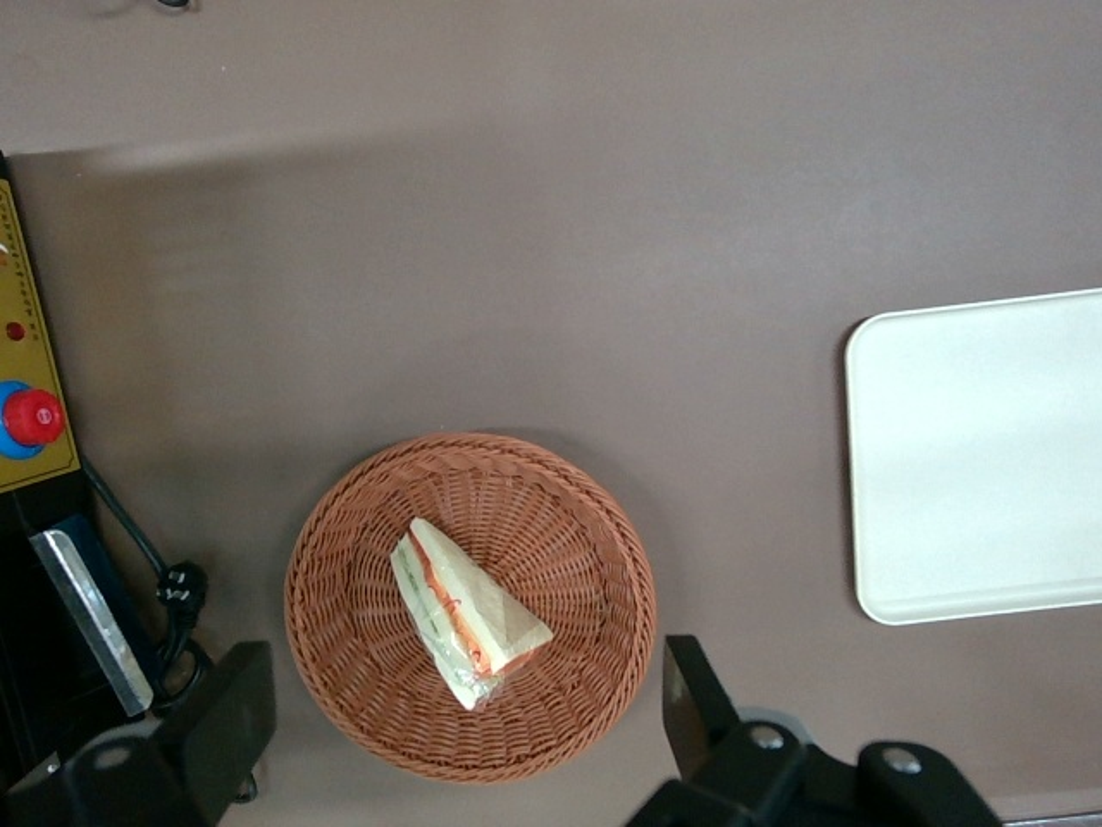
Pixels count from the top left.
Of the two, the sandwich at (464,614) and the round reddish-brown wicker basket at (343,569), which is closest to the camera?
sandwich
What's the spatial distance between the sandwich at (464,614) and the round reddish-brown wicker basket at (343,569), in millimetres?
137
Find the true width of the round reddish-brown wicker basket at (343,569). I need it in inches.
11.4
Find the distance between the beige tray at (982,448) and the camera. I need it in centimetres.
54.9
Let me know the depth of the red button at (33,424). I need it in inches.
19.0
